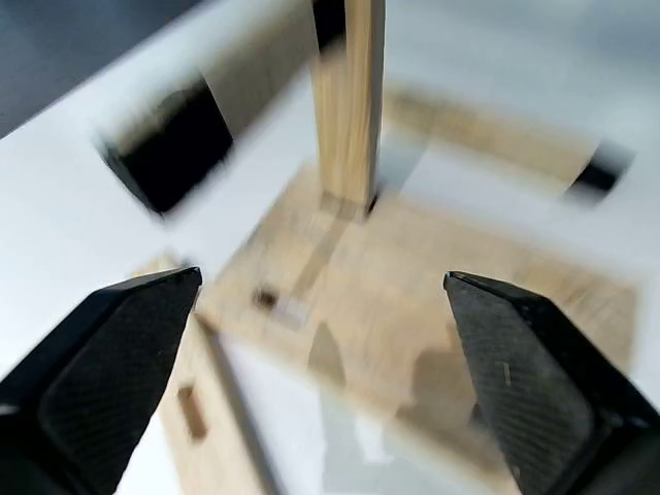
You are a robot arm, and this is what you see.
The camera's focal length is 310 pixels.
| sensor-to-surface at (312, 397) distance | 20 cm |
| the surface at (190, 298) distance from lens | 10 cm |
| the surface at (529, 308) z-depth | 7 cm |
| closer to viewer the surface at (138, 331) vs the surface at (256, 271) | the surface at (138, 331) |
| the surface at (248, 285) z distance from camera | 22 cm |
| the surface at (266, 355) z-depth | 21 cm |
